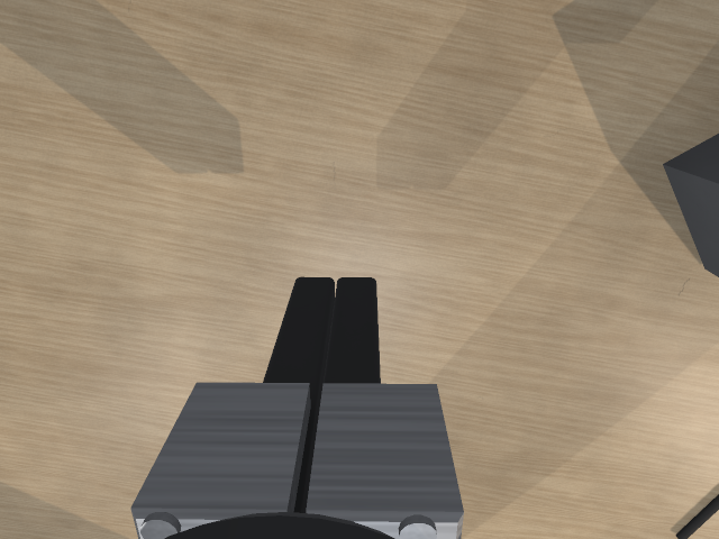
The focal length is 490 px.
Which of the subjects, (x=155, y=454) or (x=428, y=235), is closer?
(x=428, y=235)

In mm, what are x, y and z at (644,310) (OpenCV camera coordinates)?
(127, 18, 220)

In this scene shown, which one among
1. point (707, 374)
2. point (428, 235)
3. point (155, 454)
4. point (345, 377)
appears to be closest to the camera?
point (345, 377)

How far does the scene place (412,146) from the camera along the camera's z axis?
193 millimetres

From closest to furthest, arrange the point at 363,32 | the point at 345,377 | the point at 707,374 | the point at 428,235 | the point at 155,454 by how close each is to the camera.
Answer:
the point at 345,377
the point at 363,32
the point at 428,235
the point at 707,374
the point at 155,454

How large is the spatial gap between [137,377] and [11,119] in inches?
4.82

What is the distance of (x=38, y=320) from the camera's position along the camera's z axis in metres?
0.225

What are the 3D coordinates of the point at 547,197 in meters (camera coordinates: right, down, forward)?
(0.076, -0.029, 0.201)

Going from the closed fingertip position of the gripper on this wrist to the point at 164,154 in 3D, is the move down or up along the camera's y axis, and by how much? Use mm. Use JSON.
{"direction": "up", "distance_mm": 57}

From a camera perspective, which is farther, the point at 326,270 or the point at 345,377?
the point at 326,270

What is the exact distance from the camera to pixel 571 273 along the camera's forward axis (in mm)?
213

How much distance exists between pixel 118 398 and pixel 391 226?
0.519 ft

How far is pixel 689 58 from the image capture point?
180 mm

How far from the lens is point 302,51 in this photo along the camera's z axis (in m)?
0.180

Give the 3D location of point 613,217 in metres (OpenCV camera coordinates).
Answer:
(0.105, -0.022, 0.204)

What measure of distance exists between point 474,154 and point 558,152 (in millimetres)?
33

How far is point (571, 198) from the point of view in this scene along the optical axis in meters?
0.201

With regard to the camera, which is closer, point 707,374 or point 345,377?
point 345,377

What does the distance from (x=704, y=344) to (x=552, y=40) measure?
0.154 metres

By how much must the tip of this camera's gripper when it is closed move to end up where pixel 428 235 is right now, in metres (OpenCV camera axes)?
(0.037, -0.026, 0.039)

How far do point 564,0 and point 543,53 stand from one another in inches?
0.70

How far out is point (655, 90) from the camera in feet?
0.605

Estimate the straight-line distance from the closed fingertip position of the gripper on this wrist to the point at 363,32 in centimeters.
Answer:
9.8

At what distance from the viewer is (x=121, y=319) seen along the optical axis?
22.5cm

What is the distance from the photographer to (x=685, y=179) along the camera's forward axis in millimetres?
182

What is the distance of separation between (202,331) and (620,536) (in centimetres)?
25.2

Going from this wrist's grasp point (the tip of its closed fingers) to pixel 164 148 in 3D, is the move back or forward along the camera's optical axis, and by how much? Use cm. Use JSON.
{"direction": "forward", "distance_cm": 2.6}
